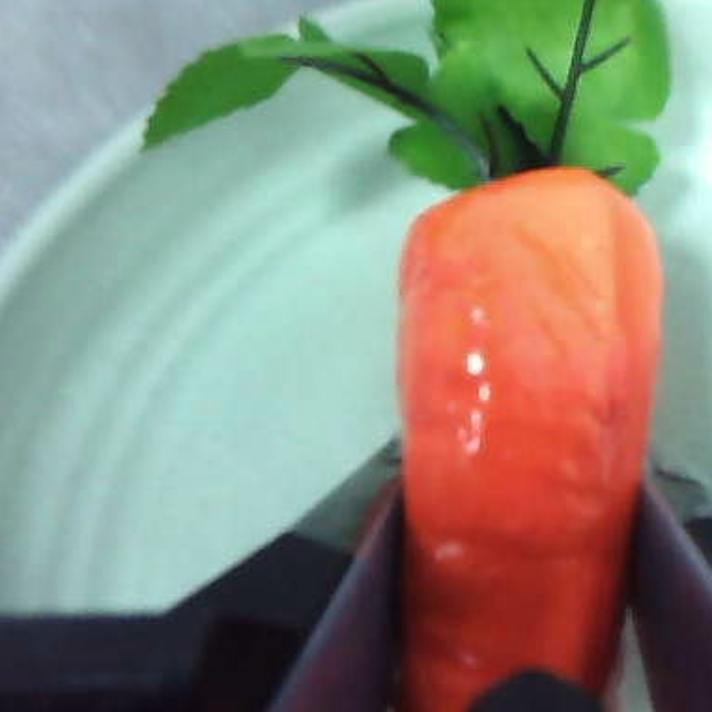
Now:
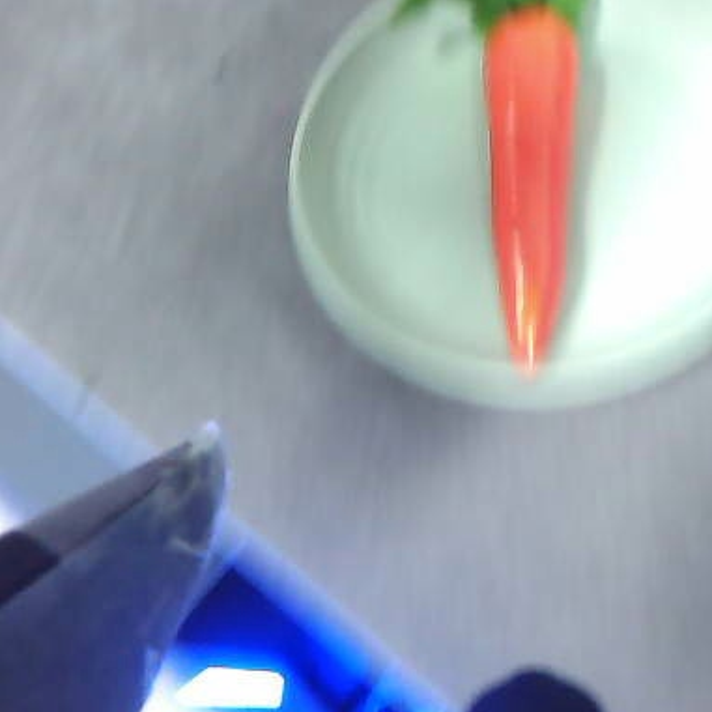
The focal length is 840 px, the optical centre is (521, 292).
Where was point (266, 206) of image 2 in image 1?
out of view
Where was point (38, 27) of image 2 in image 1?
out of view
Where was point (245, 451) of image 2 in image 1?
out of view
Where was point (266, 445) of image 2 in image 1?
out of view
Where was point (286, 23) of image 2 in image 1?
[9, 121]
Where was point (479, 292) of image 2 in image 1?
out of view
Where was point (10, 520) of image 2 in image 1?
out of view
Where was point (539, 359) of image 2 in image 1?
out of view
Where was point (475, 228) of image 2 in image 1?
hidden
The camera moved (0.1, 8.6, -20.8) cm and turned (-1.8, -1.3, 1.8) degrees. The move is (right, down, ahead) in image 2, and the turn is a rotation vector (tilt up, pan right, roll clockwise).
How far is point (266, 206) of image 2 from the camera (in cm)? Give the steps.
Same point in image 1: out of view, so can't triangulate
Estimated depth ≈ 35.9 cm
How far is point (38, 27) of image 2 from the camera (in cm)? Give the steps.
Same point in image 1: out of view, so can't triangulate
Estimated depth ≈ 41.1 cm
